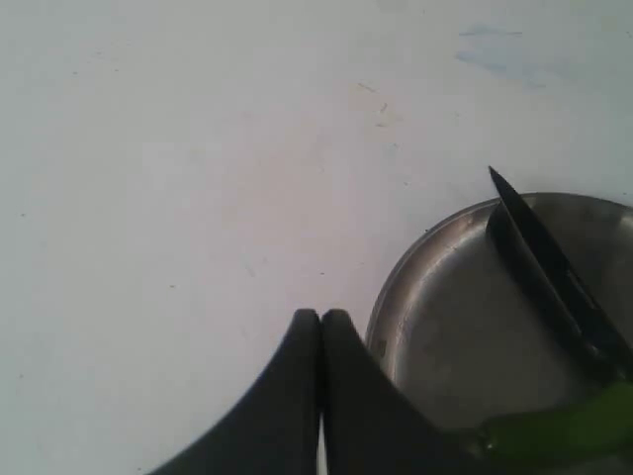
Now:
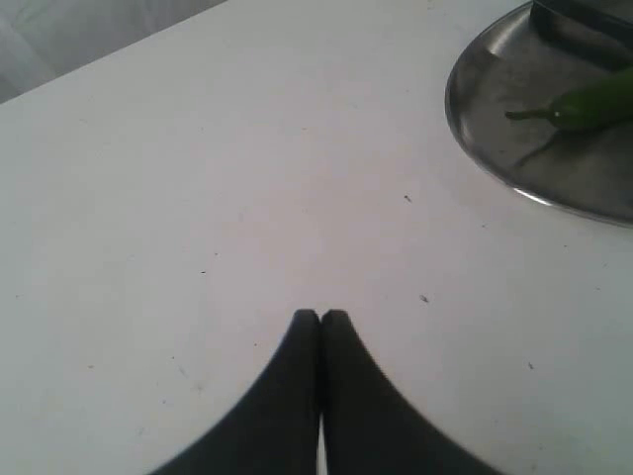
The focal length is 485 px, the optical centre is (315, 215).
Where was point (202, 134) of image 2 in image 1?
[27, 237]
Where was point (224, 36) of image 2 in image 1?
[105, 31]
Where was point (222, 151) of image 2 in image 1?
[48, 293]
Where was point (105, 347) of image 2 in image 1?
out of view
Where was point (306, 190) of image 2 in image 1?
[150, 437]
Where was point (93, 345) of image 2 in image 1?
out of view
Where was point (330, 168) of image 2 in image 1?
[193, 401]
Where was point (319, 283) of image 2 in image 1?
out of view
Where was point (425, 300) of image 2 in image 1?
out of view
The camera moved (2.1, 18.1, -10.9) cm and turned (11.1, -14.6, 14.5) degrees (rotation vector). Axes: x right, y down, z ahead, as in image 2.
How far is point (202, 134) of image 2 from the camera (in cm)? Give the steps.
Same point in image 1: (27, 237)
Lens distortion: small
With the camera's turn undone = (27, 237) rotated by (-11.1, 14.6, -14.5) degrees = (191, 378)
Shift in y = 378 − 134 = 244 px
Pixels from centre = 378 − 215 = 163 px
Depth = (focal length × move down − pixels from centre × move ahead) ÷ shift = (485 × 18.1 − 163 × (-10.9)) ÷ 244 = (8778.5 − (-1776.7)) ÷ 244 = 10555.2 ÷ 244 = 43.3 cm
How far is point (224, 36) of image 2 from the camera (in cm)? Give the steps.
Same point in image 1: (105, 31)
Lens distortion: small
With the camera's turn undone = (105, 31) rotated by (-11.1, 14.6, -14.5) degrees = (222, 178)
Shift in y = 178 − 36 = 142 px
Pixels from centre = 178 − 215 = -37 px
Depth = (focal length × move down − pixels from centre × move ahead) ÷ shift = (485 × 18.1 − (-37) × (-10.9)) ÷ 142 = (8778.5 − 403.3) ÷ 142 = 8375.2 ÷ 142 = 59.0 cm
